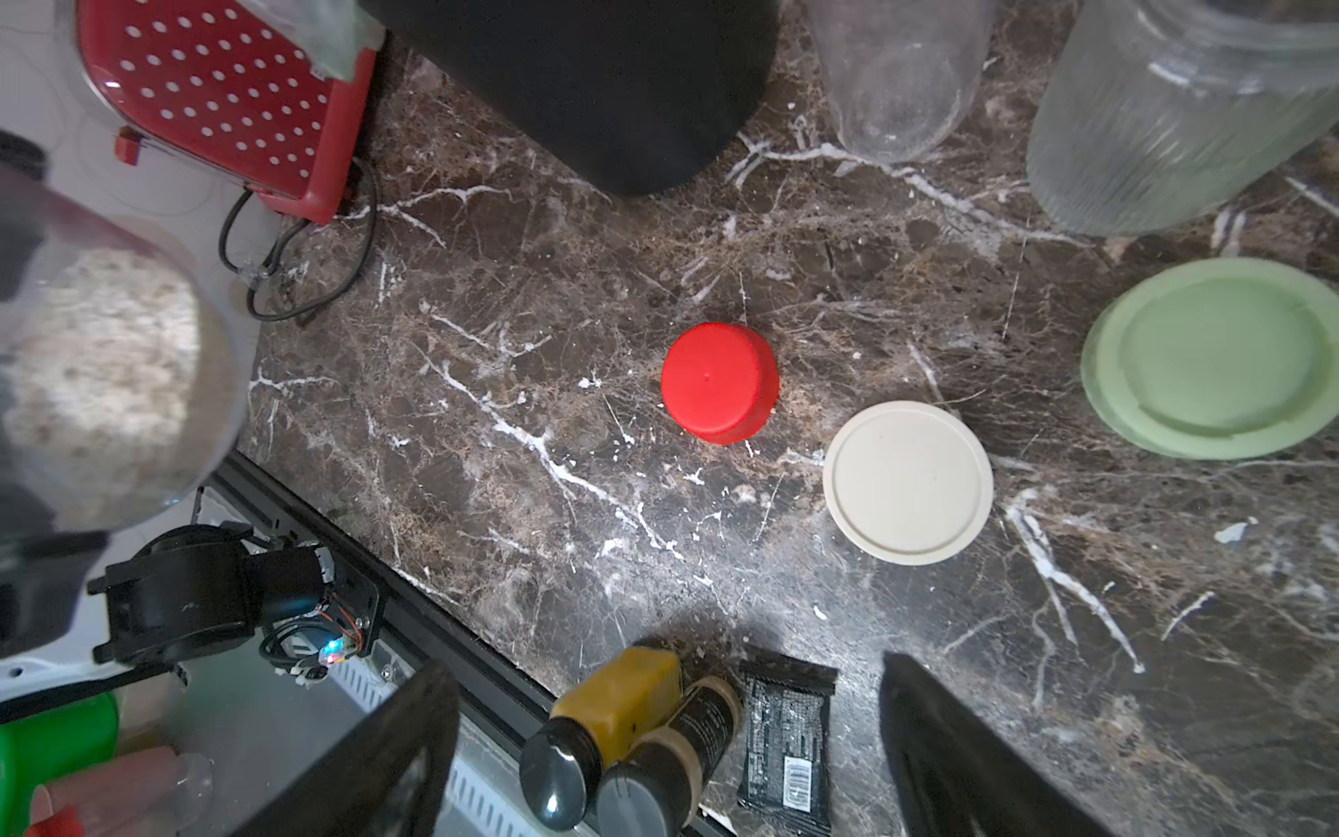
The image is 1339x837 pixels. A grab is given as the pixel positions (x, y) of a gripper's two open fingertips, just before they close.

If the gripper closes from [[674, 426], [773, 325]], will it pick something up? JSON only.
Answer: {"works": true}

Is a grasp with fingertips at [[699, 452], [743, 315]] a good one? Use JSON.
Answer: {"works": true}

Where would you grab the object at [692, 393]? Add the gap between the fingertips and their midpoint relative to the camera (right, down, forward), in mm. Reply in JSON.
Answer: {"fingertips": [[703, 455], [746, 315]], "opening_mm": 88, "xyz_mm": [37, -18, 300]}

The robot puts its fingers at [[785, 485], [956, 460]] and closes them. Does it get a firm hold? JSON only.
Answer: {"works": false, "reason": "finger_hits_object"}

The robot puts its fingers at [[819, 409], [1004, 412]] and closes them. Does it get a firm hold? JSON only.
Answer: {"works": false, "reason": "slips"}

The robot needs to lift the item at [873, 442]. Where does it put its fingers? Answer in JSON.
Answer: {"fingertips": [[818, 490], [999, 467]]}

